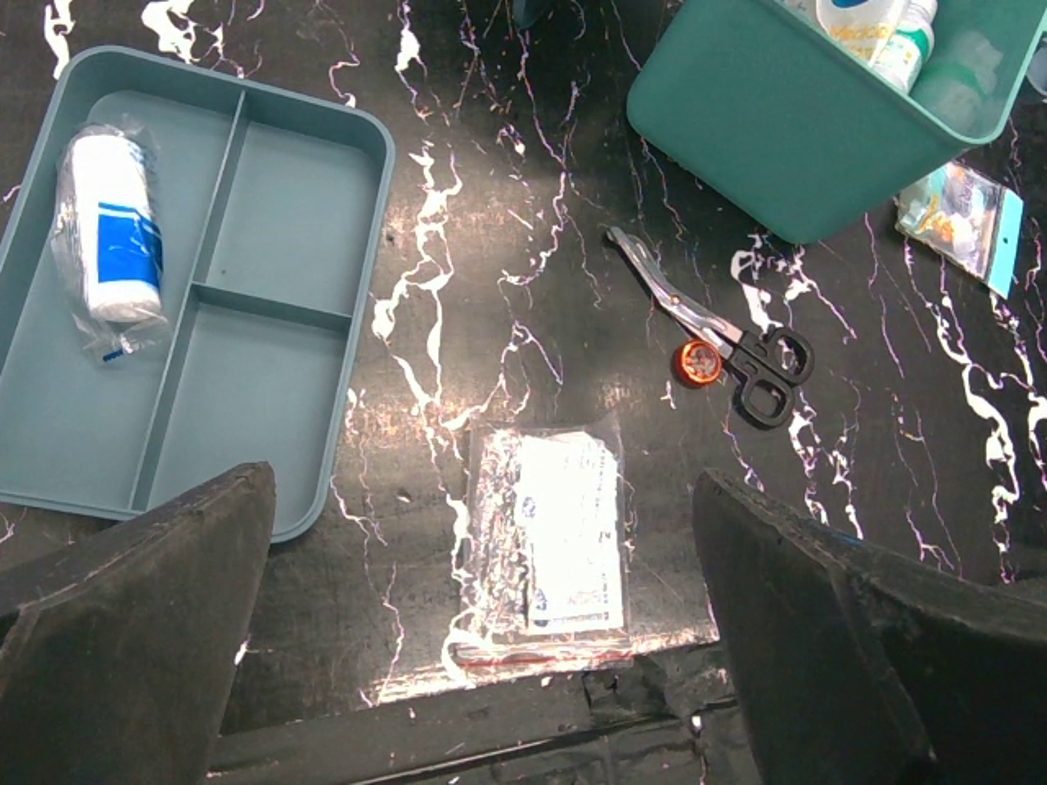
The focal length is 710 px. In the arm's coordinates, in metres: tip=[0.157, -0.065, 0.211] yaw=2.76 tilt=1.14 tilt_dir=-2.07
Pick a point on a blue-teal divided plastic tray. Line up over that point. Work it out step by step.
Blue-teal divided plastic tray: at (72, 434)
Spot straight below the gripper: (383, 535)
Gap right in the picture: about -0.140 m
Gap up in the picture: about 0.042 m
Picture right, in the arm's axes = (cos(yaw), sin(yaw)) = (cos(2.76), sin(2.76)) = (-0.928, 0.372)
Picture up, in the arm's axes = (-sin(yaw), cos(yaw)) = (-0.372, -0.928)
Move = gap right * picture right + gap up * picture up = -0.140 * (-0.928, 0.372) + 0.042 * (-0.372, -0.928) = (0.114, -0.091) m
Goal = tip + move = (0.157, -0.065) + (0.114, -0.091) = (0.271, -0.156) m
Length of the move = sqrt(0.114^2 + (-0.091)^2) = 0.146 m
Lined up to begin with (within 0.02 m)? 0.146 >= 0.02, so no
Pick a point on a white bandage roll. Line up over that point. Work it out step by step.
White bandage roll: at (120, 237)
Spot straight below the gripper: (383, 535)
Gap right in the picture: about -0.123 m
Gap up in the picture: about 0.125 m
Picture right, in the arm's axes = (cos(yaw), sin(yaw)) = (cos(2.76), sin(2.76)) = (-0.928, 0.372)
Picture up, in the arm's axes = (-sin(yaw), cos(yaw)) = (-0.372, -0.928)
Move = gap right * picture right + gap up * picture up = -0.123 * (-0.928, 0.372) + 0.125 * (-0.372, -0.928) = (0.068, -0.162) m
Goal = tip + move = (0.157, -0.065) + (0.068, -0.162) = (0.225, -0.227) m
Length of the move = sqrt(0.068^2 + (-0.162)^2) = 0.176 m
Lined up to begin with (within 0.02 m)? 0.176 >= 0.02, so no
